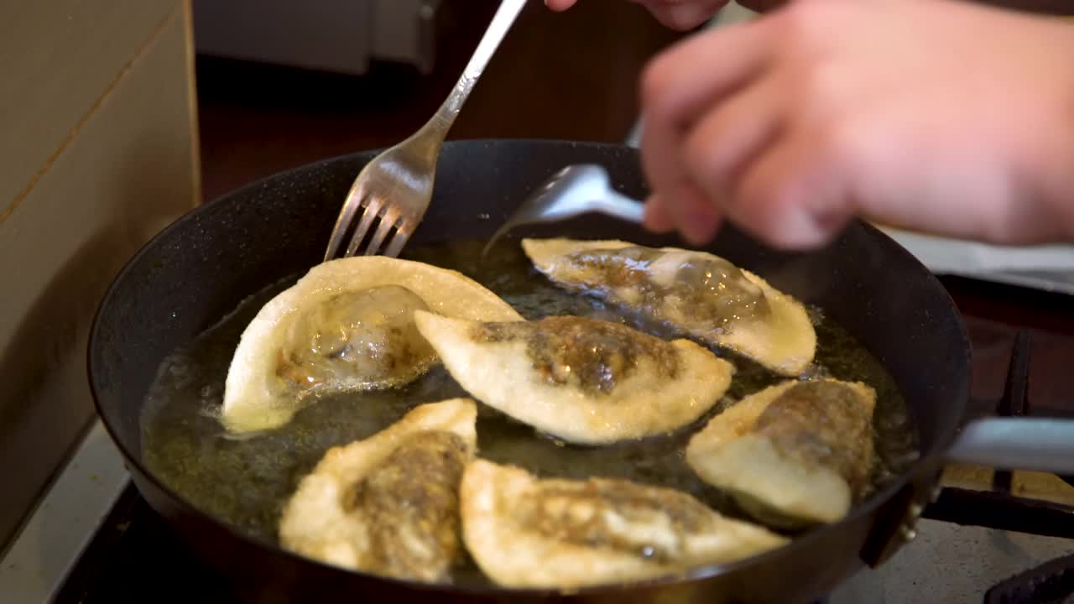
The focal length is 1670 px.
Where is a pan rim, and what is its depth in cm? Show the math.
Pixel: (492, 589)
Endpoints: (86, 356), (943, 454)
Size in pixels = √((943 − 86)² + (454 − 356)²) = 863 px
True size ≈ 24.1 cm
Depth = focal length × true size ÷ size in pixels = 1670 × 24.1 ÷ 863 = 46.6 cm
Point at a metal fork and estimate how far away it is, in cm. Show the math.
Pixel: (571, 200)
Endpoints: (486, 245), (640, 202)
Size in pixels = √((640 − 486)² + (245 − 202)²) = 160 px
True size ≈ 6.5 cm
Depth = focal length × true size ÷ size in pixels = 1670 × 6.5 ÷ 160 = 67.8 cm
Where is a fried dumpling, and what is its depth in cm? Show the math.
Pixel: (593, 530)
Endpoints: (464, 520), (783, 543)
Size in pixels = √((783 − 464)² + (543 − 520)²) = 320 px
True size ≈ 9.3 cm
Depth = focal length × true size ÷ size in pixels = 1670 × 9.3 ÷ 320 = 48.5 cm
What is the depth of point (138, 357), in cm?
57.2
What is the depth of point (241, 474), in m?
0.531
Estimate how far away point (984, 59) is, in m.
0.417
